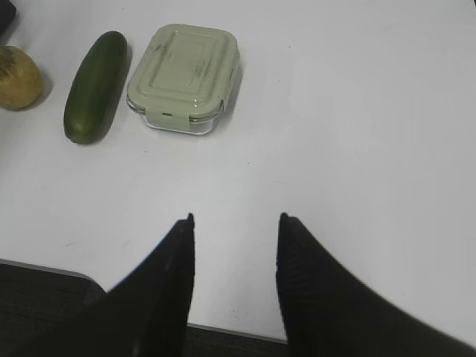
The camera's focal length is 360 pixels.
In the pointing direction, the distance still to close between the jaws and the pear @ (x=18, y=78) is 313 mm.
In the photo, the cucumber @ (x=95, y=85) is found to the left of the gripper.
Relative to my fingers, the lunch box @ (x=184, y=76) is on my left.
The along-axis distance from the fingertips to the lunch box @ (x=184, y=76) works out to 302 mm.
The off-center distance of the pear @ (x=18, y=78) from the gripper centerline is 232 mm to the left.
